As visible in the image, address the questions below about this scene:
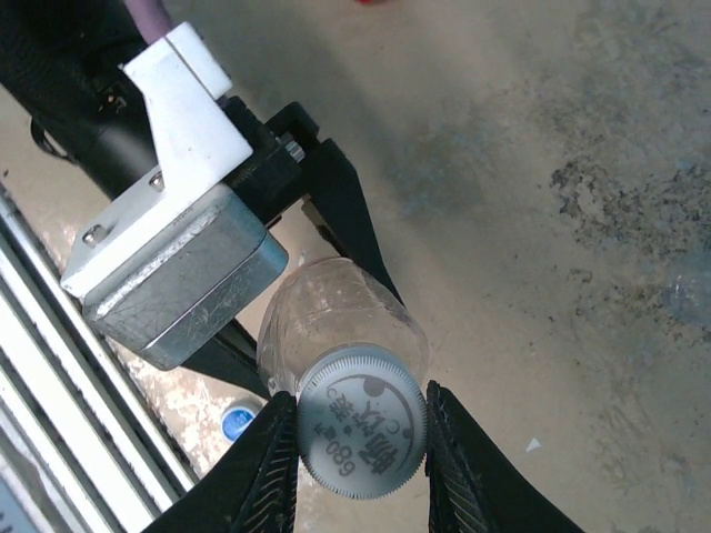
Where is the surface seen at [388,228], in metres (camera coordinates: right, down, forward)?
(0.027, -0.030, 0.362)

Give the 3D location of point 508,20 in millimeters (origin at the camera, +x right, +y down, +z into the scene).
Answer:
(134, -215, 380)

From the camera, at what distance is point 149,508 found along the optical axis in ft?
1.09

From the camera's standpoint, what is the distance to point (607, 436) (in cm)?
37.3

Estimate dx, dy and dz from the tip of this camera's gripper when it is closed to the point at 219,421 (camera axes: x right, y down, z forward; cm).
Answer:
(-10.8, 9.1, 24.4)

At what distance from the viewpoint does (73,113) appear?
15.1 cm

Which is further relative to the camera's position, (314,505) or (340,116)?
(340,116)

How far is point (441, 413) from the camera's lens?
8.4cm

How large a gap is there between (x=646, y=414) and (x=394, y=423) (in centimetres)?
40.5

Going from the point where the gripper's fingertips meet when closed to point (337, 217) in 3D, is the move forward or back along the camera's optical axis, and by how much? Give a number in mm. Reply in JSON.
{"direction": "forward", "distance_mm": 82}

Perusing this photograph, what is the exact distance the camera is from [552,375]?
1.215 feet

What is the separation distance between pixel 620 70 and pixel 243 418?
1.443ft

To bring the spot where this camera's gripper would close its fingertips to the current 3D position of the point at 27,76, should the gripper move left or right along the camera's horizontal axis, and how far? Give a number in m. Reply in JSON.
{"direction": "left", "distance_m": 0.104}

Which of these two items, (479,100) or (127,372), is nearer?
(127,372)

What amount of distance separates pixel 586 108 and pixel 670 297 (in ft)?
0.61

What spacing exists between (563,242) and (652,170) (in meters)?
0.11

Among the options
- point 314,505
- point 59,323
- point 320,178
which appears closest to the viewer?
point 314,505

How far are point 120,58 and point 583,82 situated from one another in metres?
0.38

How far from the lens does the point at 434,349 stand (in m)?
0.36

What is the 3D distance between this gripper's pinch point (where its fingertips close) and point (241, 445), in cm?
3.1

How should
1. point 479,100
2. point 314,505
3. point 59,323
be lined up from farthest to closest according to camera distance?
point 479,100
point 59,323
point 314,505

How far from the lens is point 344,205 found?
17.8cm

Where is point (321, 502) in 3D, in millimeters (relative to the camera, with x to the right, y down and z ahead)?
(-5, 35, 63)

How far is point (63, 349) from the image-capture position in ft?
1.09

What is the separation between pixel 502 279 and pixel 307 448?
33.0 cm

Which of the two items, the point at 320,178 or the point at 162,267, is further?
the point at 320,178

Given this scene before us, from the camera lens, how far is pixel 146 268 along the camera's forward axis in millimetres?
103
